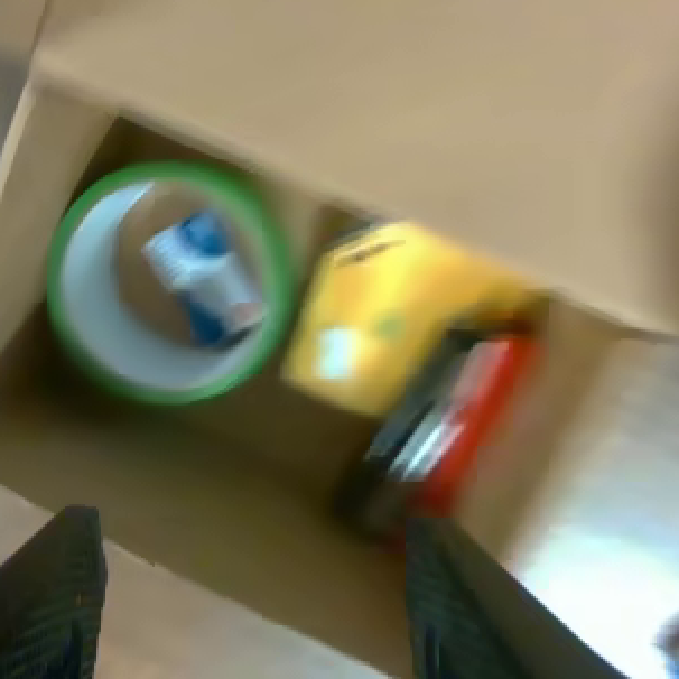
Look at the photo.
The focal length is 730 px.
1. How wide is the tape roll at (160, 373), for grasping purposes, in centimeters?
Roughly 9.4 centimeters.
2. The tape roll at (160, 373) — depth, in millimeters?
Roughly 288 millimeters.
